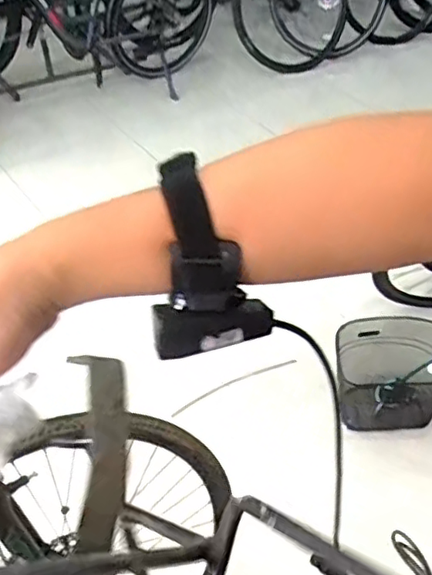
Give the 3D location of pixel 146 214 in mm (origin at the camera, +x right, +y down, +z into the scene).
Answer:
(-34, -36, 316)

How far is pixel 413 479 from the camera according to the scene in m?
1.634

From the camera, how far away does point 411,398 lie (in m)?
1.747

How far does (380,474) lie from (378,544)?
19.0 centimetres

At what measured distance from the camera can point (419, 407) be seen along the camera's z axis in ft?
5.752

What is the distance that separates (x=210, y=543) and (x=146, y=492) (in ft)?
3.299

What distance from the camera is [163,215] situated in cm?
31.6

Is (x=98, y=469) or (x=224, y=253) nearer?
(x=98, y=469)

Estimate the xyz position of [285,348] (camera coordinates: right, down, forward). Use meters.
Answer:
(0.217, 0.188, 1.902)

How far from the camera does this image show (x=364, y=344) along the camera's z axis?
6.051 feet

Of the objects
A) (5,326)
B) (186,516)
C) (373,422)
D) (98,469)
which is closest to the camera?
(98,469)

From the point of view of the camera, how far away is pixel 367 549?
162.5 centimetres

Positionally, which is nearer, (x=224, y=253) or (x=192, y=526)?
(x=224, y=253)

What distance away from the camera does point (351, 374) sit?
1.906 metres

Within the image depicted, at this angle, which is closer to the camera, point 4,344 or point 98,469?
point 98,469

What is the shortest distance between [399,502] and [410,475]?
8.0 cm

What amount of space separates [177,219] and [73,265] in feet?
0.187

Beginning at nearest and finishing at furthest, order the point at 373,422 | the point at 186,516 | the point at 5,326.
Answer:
the point at 5,326 → the point at 186,516 → the point at 373,422

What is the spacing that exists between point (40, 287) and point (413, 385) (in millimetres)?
1579

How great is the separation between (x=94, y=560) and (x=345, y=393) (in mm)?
1637

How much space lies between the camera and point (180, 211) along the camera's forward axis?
1.042ft

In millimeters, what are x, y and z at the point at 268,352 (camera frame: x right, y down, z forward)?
(165, 203, 1916)

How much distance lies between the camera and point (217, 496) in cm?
121.5
